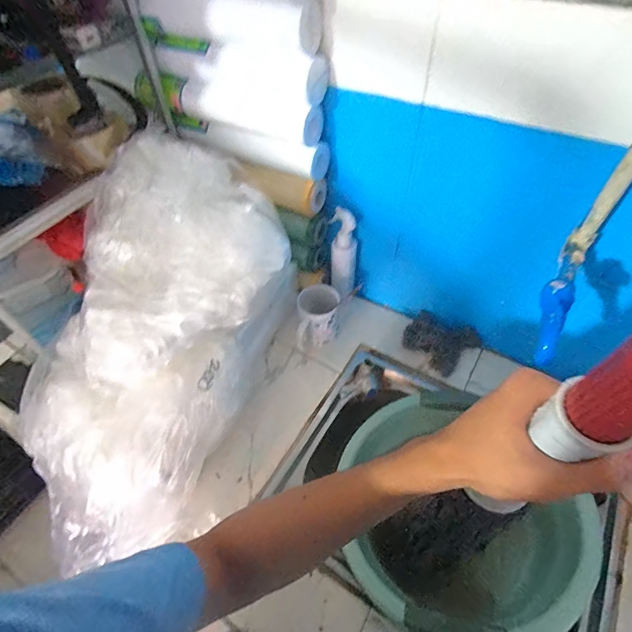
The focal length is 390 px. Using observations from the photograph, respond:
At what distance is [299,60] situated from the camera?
2.071ft

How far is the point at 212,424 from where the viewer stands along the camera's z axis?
57.0 cm

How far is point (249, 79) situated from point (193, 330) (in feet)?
1.373

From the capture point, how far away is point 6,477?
143.8cm

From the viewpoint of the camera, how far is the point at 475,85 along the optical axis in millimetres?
512

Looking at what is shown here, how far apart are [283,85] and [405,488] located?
64.4cm

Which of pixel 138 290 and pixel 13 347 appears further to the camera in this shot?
pixel 13 347

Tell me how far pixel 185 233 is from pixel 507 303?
0.547m

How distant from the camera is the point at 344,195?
70.7 cm

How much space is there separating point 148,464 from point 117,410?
92 millimetres

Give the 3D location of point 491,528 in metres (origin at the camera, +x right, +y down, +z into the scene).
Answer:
(0.233, 0.282, 0.521)

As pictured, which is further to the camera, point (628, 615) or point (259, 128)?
point (259, 128)

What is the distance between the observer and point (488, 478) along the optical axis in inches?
9.60

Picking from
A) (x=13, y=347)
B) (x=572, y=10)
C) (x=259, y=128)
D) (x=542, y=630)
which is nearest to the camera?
(x=572, y=10)

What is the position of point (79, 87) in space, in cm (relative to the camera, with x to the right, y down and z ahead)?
(-35.0, -33.7, 58.0)

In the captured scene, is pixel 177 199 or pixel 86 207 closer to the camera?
pixel 177 199

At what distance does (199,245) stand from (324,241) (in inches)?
12.74

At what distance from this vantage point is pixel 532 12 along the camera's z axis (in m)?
0.427

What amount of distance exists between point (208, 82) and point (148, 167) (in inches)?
7.37

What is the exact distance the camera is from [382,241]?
750 mm

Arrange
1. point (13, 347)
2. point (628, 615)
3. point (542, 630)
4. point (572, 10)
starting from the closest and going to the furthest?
point (572, 10) < point (542, 630) < point (628, 615) < point (13, 347)

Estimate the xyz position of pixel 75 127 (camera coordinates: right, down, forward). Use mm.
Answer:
(-367, -288, 599)

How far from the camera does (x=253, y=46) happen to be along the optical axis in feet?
1.966
